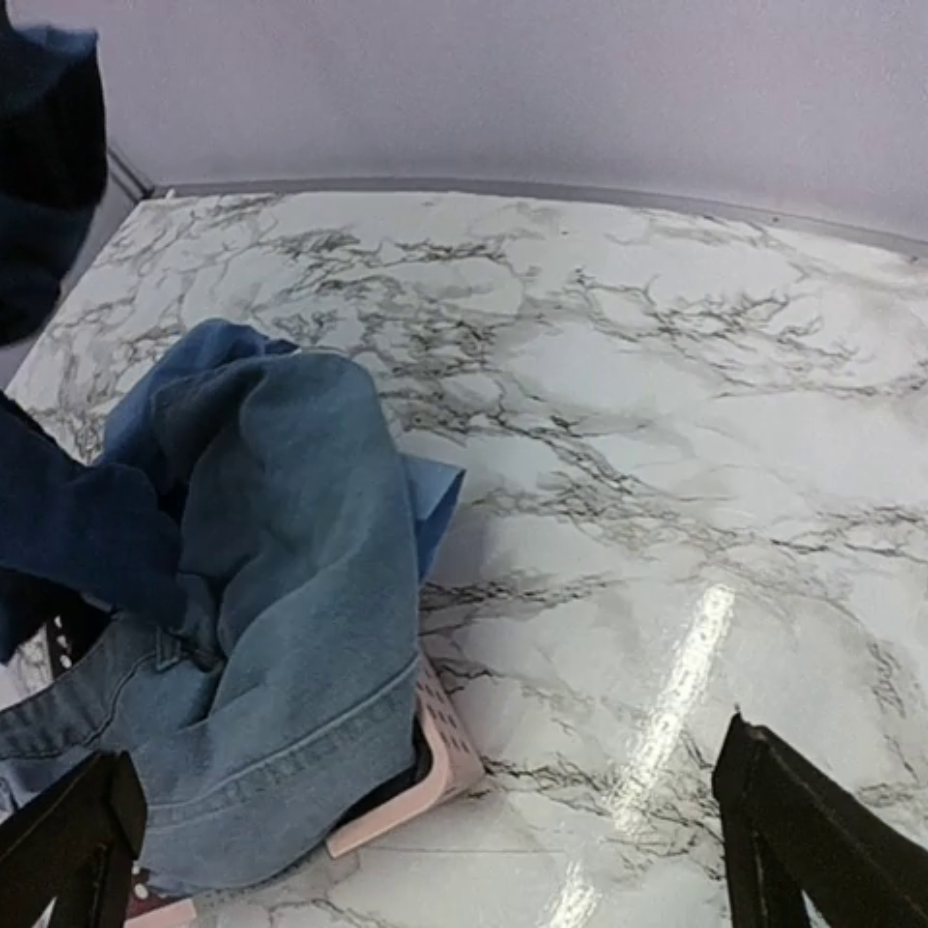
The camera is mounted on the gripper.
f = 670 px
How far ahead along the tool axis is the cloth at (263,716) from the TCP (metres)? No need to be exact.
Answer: Something like 0.11m.
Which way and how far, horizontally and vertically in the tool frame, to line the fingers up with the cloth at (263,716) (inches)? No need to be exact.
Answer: It's 2in left and 4in down in the gripper's frame.
